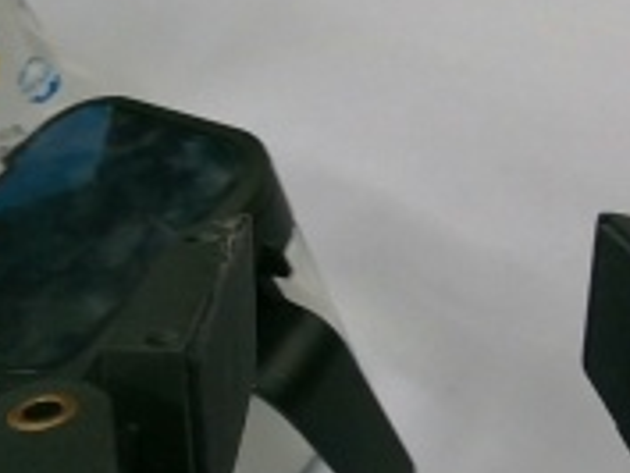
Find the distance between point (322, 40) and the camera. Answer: ~34.7cm
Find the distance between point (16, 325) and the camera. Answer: ~15.7cm
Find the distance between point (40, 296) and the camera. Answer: ~16.0cm
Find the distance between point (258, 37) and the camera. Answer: ~36.4cm
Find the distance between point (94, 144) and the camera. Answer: ~19.0cm
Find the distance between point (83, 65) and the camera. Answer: ~39.2cm
